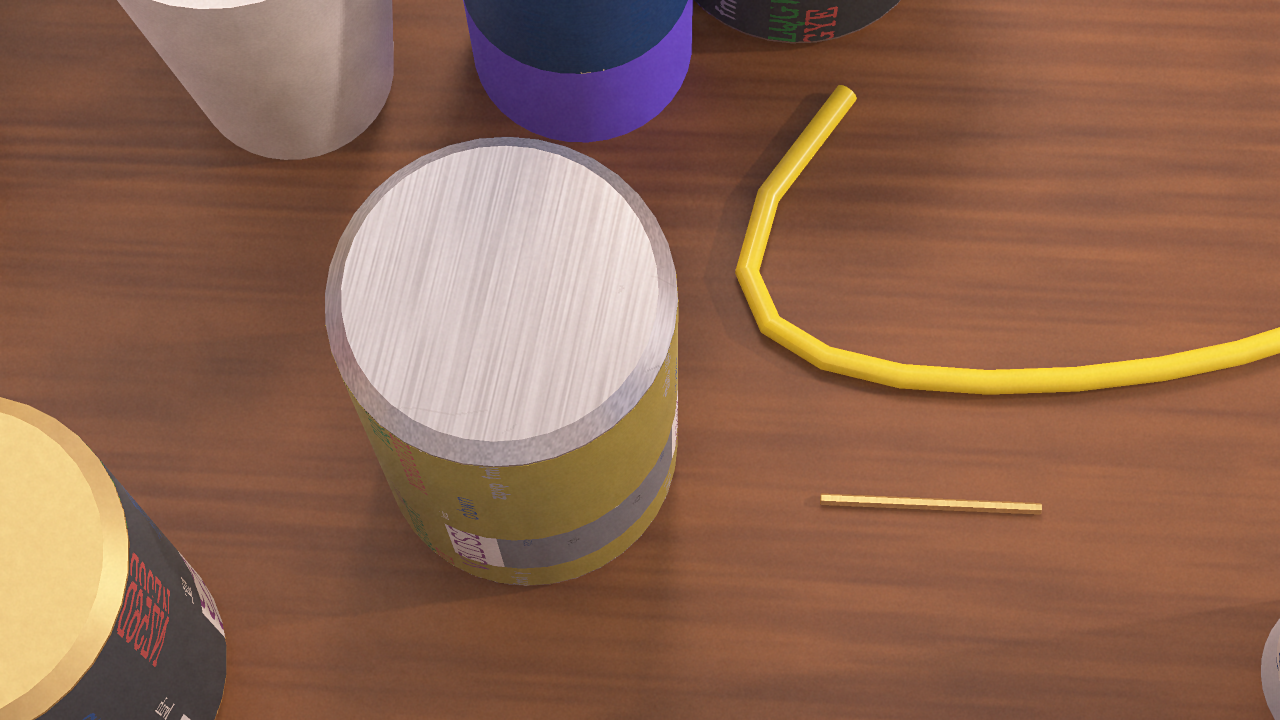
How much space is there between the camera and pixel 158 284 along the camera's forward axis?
0.566m

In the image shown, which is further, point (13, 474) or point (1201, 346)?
point (1201, 346)

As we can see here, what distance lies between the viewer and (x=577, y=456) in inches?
17.46

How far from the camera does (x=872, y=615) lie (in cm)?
53.4

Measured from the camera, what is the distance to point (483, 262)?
1.470 feet

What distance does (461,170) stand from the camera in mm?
455

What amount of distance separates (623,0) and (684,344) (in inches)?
3.75

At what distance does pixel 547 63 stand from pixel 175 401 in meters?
0.130

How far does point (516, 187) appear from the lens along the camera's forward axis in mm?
454

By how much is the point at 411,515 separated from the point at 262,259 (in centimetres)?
9.4

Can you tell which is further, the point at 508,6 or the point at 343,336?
the point at 508,6

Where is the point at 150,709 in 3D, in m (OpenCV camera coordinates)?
(-0.107, 0.077, 0.472)

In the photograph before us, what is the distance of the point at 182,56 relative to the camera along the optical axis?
1.683 ft

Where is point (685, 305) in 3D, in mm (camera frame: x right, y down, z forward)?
(12, -14, 562)

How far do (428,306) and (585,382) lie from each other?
0.037m

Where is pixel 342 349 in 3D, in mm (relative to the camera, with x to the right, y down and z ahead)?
(-61, -2, 444)

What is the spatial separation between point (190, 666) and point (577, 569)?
0.096 meters

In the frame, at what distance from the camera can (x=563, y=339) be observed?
1.450 ft

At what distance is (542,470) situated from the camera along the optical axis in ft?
1.456

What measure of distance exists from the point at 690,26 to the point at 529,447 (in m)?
0.173

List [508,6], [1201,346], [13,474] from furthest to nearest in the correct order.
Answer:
[1201,346] → [508,6] → [13,474]

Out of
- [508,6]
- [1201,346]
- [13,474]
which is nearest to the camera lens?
[13,474]
